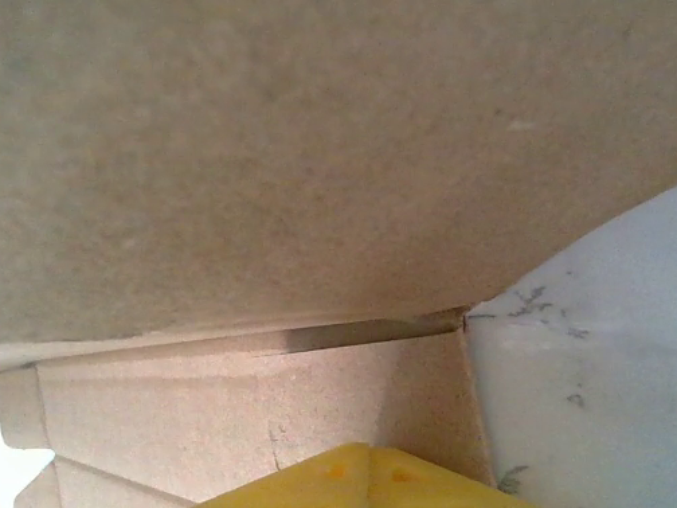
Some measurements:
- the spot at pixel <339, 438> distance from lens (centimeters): 10.8
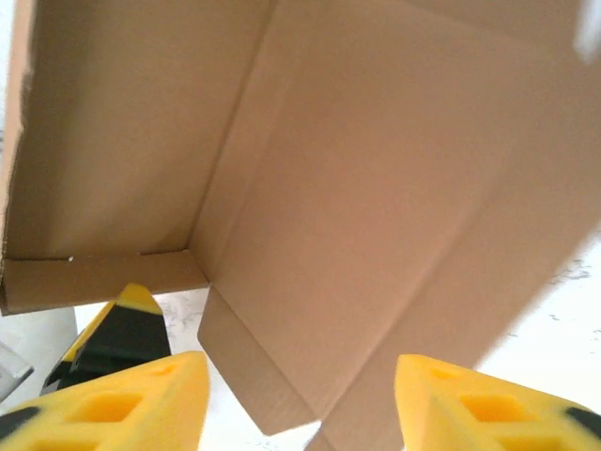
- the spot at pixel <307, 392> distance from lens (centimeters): 27.7
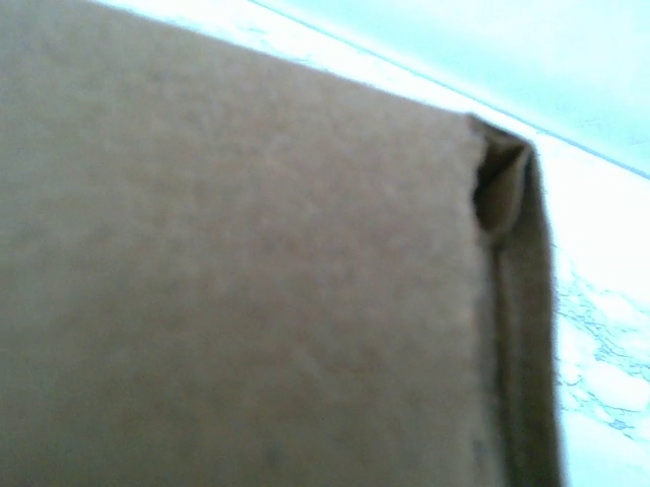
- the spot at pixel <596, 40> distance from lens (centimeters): 28.0
